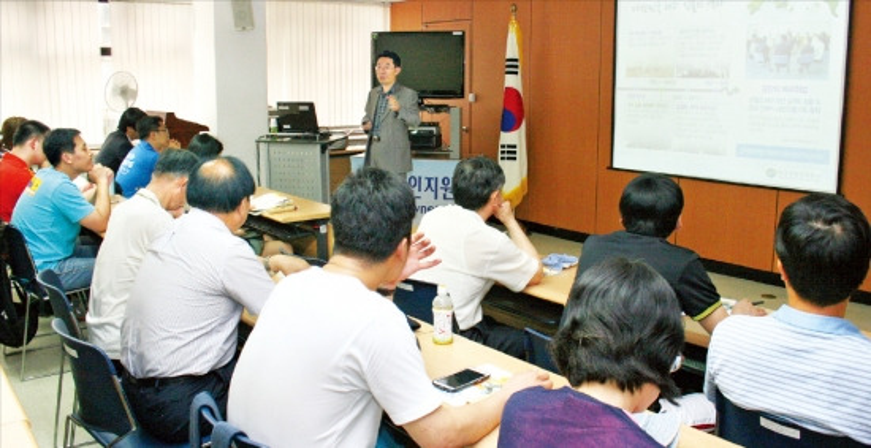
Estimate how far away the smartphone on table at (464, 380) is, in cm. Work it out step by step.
Edges: (438, 389), (483, 373)
True span: about 13.8 cm
Apparent span = sqrt((483 - 438)^2 + (389 - 373)^2) = 48 px
Focal length: about 780 px
Depth = focal length * true span / apparent span = 780 * 13.8 / 48 = 224.2 cm
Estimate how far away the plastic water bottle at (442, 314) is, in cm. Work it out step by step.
Edges: (442, 285), (442, 345)
True span: about 19.7 cm
Apparent span = 345 - 285 = 60 px
Depth = focal length * true span / apparent span = 780 * 19.7 / 60 = 256.1 cm
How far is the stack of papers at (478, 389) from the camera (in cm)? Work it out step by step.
Edges: (443, 399), (512, 374)
True span: about 20.8 cm
Apparent span = sqrt((512 - 443)^2 + (399 - 374)^2) = 73 px
Depth = focal length * true span / apparent span = 780 * 20.8 / 73 = 222.2 cm
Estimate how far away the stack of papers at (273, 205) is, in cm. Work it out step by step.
Edges: (250, 205), (292, 200)
True span: about 27.5 cm
Apparent span = sqrt((292 - 250)^2 + (205 - 200)^2) = 42 px
Depth = focal length * true span / apparent span = 780 * 27.5 / 42 = 510.7 cm
